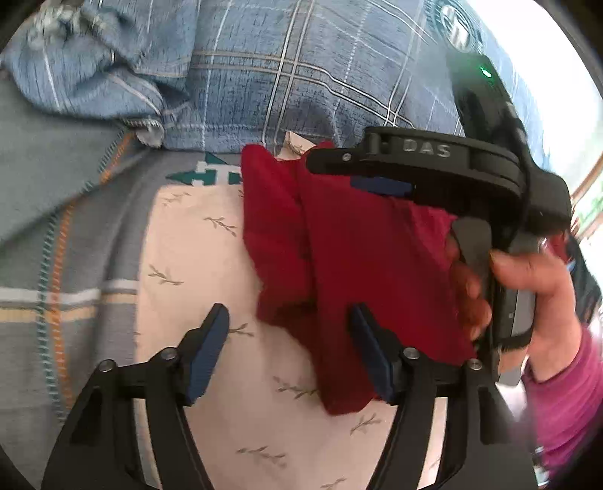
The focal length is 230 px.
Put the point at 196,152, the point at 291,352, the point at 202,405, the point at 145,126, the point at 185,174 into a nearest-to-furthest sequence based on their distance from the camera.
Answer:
1. the point at 202,405
2. the point at 291,352
3. the point at 145,126
4. the point at 185,174
5. the point at 196,152

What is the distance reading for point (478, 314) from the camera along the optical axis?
0.101 meters

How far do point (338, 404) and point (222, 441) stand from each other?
6.7cm

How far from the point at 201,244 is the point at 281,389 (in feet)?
0.346

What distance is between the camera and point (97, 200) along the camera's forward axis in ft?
0.384

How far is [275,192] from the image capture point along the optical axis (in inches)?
6.24

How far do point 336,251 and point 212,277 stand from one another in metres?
0.079

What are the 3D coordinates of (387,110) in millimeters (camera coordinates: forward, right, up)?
(241, 125, 175)

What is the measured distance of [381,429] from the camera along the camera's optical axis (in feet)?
0.355

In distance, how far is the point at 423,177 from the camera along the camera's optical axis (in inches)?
3.51

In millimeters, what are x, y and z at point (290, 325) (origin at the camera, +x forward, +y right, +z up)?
(132, 0, -47)

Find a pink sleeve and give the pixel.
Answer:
[565, 395]

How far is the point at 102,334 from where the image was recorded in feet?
0.322

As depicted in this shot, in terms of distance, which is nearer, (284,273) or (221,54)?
(284,273)

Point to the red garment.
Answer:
(358, 271)

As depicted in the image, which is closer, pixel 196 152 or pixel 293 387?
pixel 293 387

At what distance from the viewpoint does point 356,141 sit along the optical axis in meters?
0.267

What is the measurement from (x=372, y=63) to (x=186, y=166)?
24.8 centimetres

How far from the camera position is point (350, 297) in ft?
0.409
